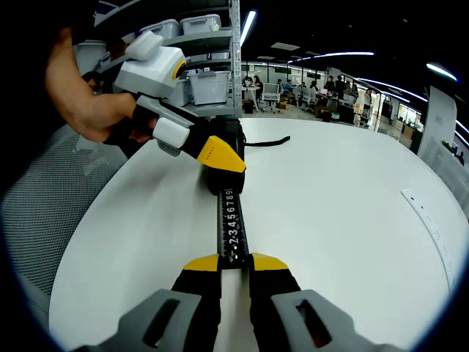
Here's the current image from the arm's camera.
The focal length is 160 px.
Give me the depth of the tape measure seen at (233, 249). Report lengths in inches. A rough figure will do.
Roughly 5 in.
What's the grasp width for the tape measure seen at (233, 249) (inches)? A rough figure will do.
Roughly 1 in.
